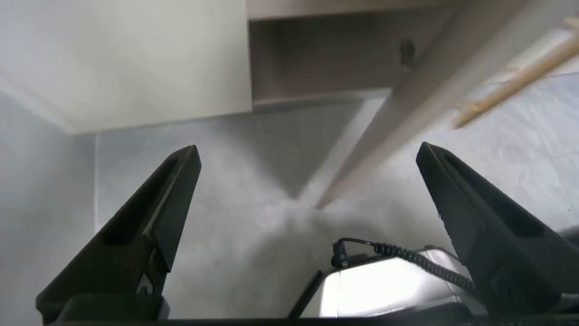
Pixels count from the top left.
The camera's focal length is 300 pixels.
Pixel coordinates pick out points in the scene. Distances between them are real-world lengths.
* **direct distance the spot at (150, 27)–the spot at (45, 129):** 362 mm
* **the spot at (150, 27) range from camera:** 442 mm
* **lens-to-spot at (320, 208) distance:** 806 mm
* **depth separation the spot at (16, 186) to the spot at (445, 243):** 295 mm
